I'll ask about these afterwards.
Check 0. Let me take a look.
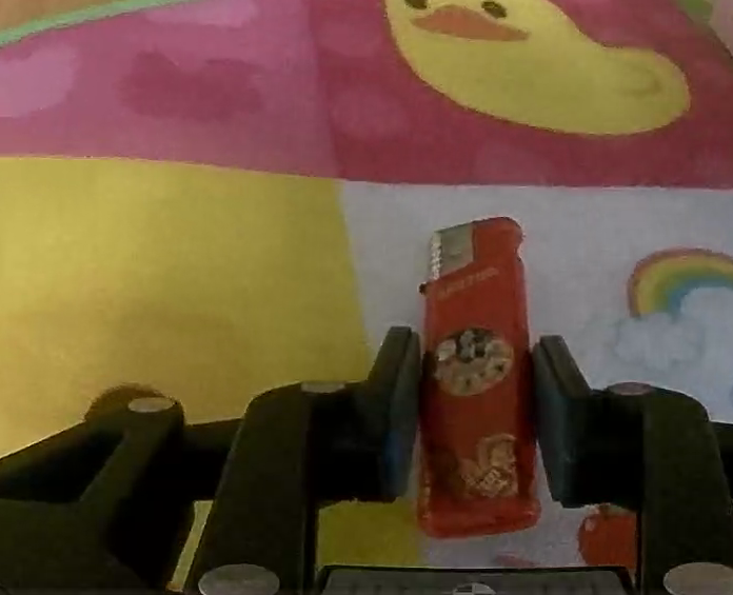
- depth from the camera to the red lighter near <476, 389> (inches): 5.0
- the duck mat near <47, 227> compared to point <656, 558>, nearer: point <656, 558>
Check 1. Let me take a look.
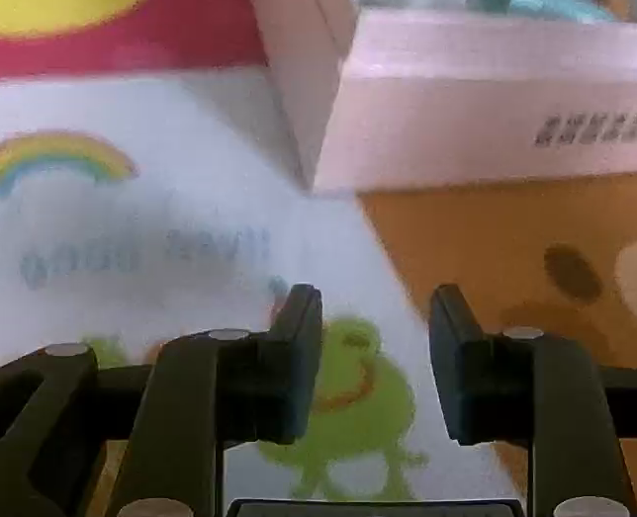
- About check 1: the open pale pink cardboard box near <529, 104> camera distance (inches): 9.0
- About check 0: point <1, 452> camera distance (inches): 5.4
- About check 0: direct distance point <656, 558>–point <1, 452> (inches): 4.7
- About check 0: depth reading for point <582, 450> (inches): 3.9
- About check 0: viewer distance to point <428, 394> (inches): 5.1
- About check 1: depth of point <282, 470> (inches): 7.0
